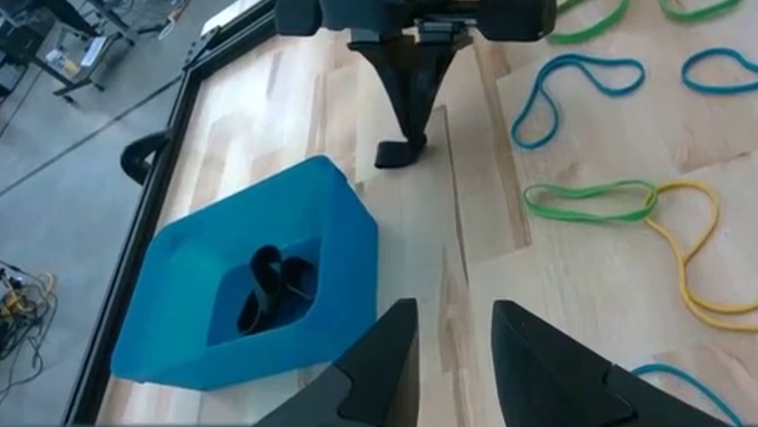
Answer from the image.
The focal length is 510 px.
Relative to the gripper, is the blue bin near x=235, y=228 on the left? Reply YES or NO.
YES.
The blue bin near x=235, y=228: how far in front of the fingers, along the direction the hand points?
11.1 in.
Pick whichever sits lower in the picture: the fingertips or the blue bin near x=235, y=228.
The fingertips.
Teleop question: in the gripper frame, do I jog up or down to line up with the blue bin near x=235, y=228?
Down.
